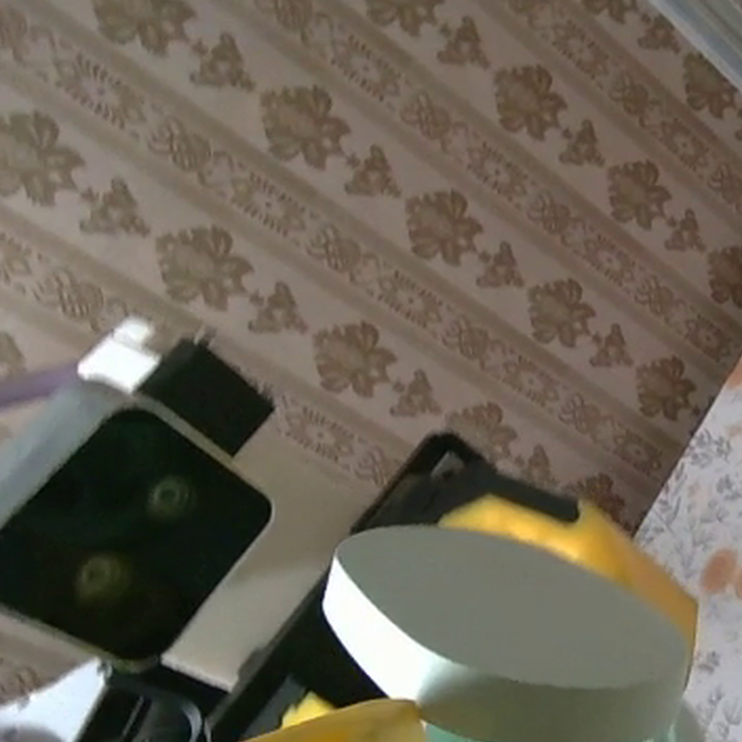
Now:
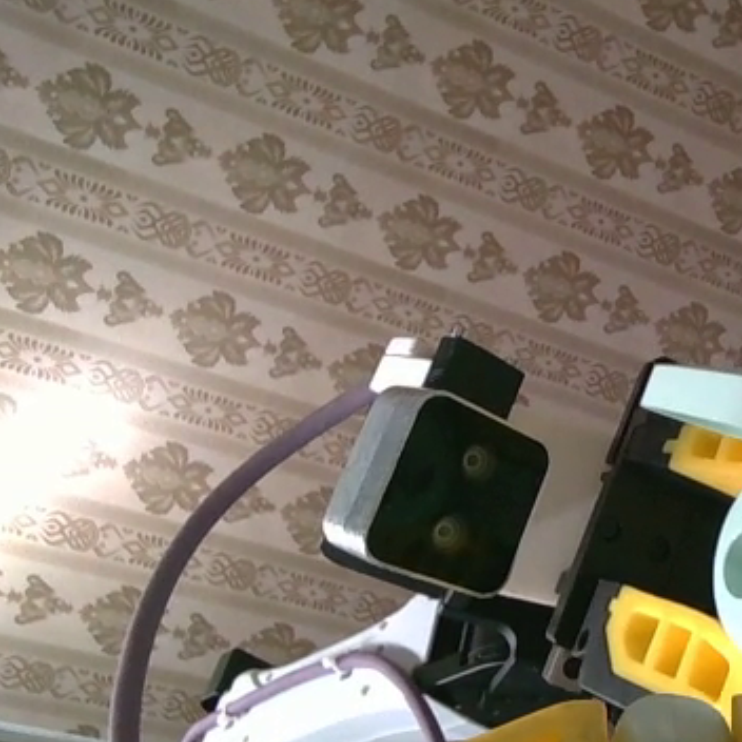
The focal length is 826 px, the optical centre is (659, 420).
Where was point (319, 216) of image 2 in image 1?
[82, 218]
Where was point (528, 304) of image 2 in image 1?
[311, 368]
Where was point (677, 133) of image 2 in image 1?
[507, 232]
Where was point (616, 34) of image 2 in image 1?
[466, 122]
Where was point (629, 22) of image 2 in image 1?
[481, 114]
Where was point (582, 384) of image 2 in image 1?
[353, 465]
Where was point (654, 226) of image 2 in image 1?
[465, 317]
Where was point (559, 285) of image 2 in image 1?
[351, 355]
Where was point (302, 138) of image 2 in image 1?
[84, 129]
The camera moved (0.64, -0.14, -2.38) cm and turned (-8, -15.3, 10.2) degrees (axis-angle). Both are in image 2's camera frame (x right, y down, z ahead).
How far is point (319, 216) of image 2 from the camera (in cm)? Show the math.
In image 1: (82, 218)
Lens distortion: too large to triangulate
Depth by eye ≈ 71.6 cm
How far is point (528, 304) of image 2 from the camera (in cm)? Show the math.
In image 1: (311, 368)
Lens distortion: small
Without the rotation = (311, 368) rotated by (8, 15.3, -10.2) degrees = (533, 299)
Parallax in x = 533 − 528 = 5 px, too small to triangulate
Depth by eye ≈ 77.3 cm
